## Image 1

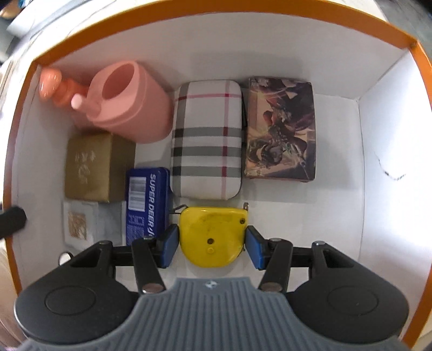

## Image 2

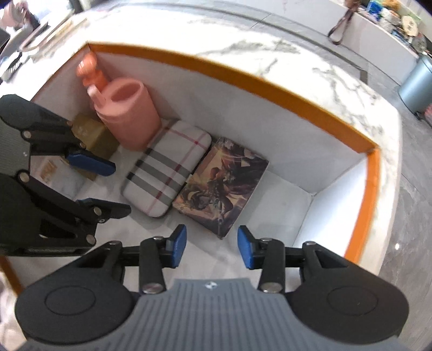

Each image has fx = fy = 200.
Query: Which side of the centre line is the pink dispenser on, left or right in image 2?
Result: Left.
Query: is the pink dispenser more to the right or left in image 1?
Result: Left.
